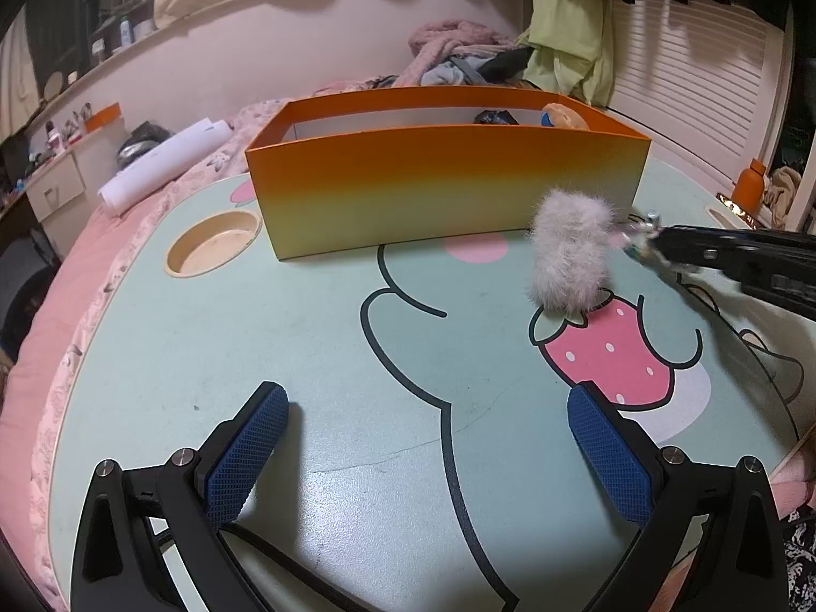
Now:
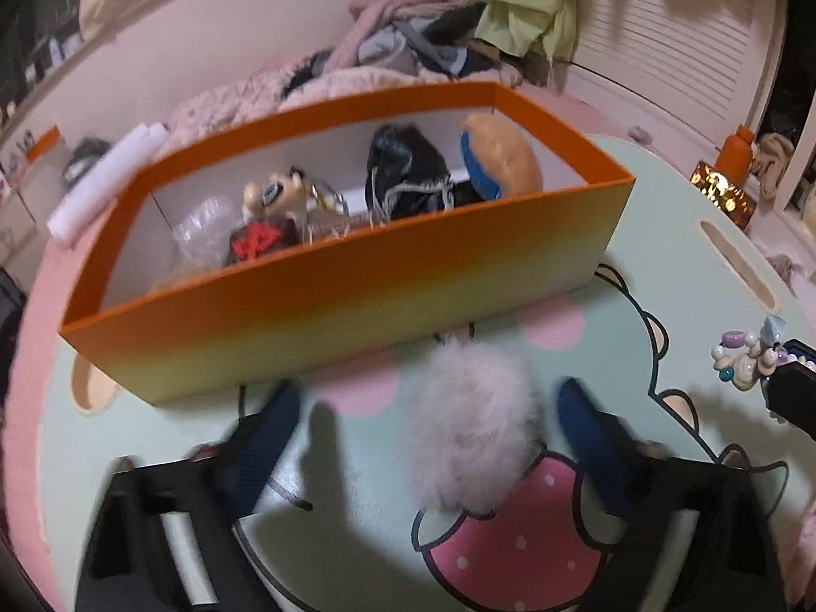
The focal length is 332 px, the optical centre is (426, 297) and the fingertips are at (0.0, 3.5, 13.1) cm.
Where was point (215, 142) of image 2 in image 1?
[336, 99]
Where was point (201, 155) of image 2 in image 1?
[324, 106]
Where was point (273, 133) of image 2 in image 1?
[380, 102]
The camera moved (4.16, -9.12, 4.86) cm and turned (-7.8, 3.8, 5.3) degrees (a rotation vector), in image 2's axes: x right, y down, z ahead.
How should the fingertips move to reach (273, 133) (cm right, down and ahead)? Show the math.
In image 1: (380, 102)
Lens distortion: too large to triangulate
Estimated depth ≈ 16.3 cm
Right of the camera ≈ -9.0 cm
Down from the camera ≈ -9.7 cm
From the fingertips = (right, down, depth) - fingertips = (-9.0, -9.7, 16.3) - (0.0, 3.5, 13.1) = (-9.0, -13.2, 3.2) cm
Between the fingers? no
